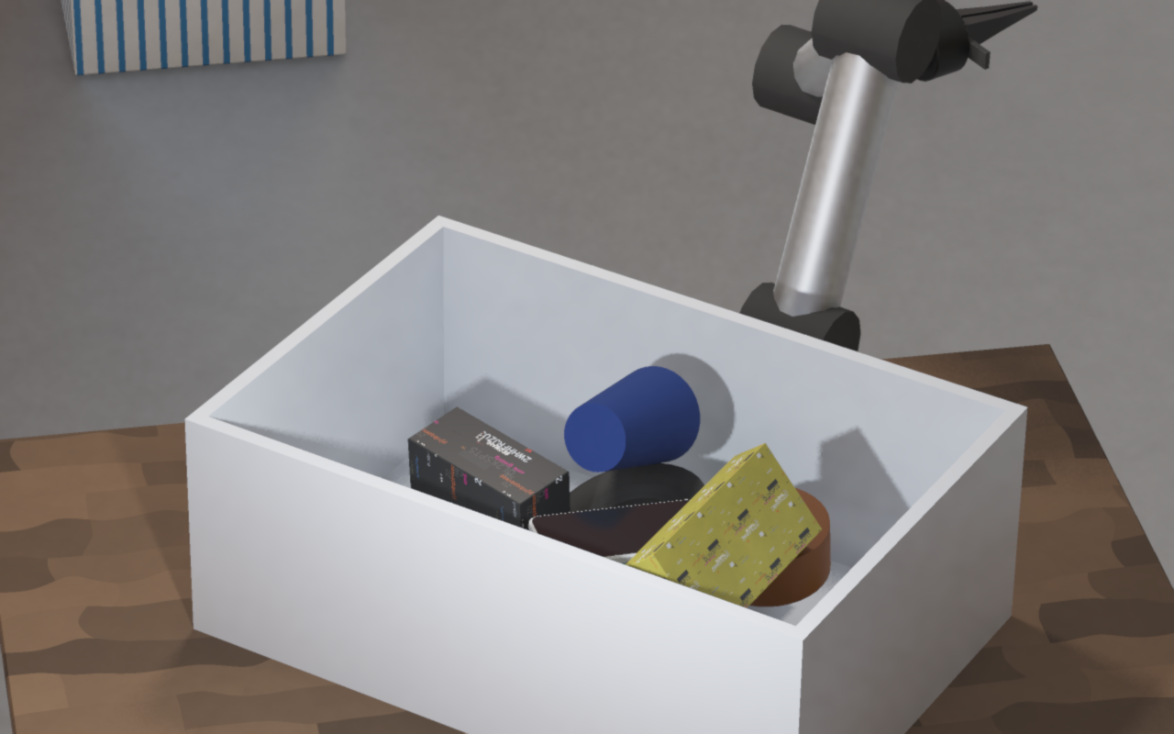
true distance the cup at (635, 422) to the box at (733, 531):
0.17 meters
point-to-point distance pixel (406, 227)–pixel (227, 614):
1.93 meters
pixel (703, 328) depth (from camera):
4.08 meters
Distance (pixel (82, 419), pixel (703, 328)):
1.59 meters
which farther pixel (898, 96) vs the cup at (635, 422):
pixel (898, 96)
point-to-point distance pixel (431, 404)–pixel (715, 692):
0.63 meters
farther target (pixel (431, 404), pixel (406, 227)):
pixel (406, 227)
